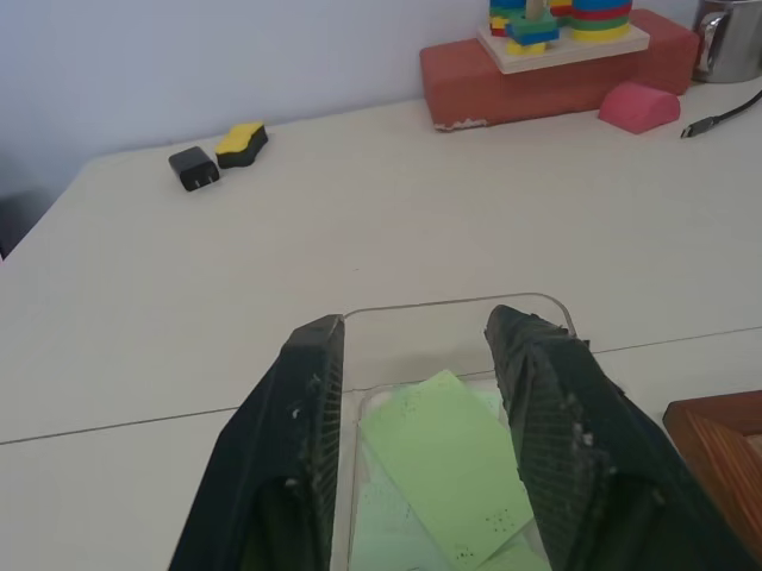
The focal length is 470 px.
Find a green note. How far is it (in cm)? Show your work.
Location: (437, 440)
Opposite edges: (404, 390), (507, 539)
Apparent span = √((507 - 404)² + (539 - 390)²) = 181 px
Real span ≈ 7.9 cm
Depth = focal length × real span / apparent span = 470 × 7.9 / 181 = 20.5 cm
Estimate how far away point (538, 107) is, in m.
0.460
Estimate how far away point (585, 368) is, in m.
0.071
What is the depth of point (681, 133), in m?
0.410
